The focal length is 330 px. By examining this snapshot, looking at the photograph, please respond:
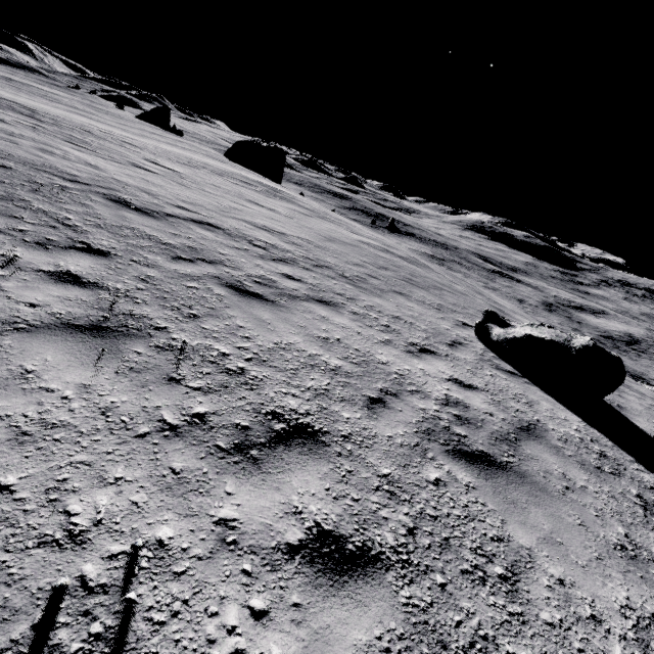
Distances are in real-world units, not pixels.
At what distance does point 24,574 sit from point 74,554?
0.19 meters

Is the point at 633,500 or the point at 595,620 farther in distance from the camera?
the point at 633,500

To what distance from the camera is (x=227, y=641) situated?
160 cm

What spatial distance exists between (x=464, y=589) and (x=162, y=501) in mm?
2163

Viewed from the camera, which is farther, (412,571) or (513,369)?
(513,369)

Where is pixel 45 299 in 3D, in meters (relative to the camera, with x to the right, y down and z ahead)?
(-2.91, -0.28, 3.38)

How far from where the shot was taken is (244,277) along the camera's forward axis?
20.1 feet

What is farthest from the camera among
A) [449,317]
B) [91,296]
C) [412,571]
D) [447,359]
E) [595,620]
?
[449,317]

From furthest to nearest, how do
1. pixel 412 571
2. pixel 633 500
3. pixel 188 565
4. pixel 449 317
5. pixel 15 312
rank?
pixel 449 317 > pixel 633 500 > pixel 15 312 > pixel 412 571 > pixel 188 565

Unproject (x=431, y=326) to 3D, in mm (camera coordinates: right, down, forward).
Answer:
(2655, -13, 8289)

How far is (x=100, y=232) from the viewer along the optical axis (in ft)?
17.7

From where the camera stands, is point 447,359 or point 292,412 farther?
point 447,359

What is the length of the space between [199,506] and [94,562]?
1.89 feet

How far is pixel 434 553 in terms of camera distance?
97.7 inches

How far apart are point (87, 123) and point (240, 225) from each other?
22823 millimetres

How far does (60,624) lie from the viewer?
143cm

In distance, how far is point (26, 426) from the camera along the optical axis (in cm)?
214

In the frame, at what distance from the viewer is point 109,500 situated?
76.4 inches

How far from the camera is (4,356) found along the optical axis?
101 inches

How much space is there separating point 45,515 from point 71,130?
19.0m

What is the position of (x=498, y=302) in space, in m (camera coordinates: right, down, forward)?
(14.53, -2.04, 27.77)

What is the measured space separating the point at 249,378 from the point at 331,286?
189 inches

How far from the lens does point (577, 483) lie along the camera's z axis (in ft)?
13.6
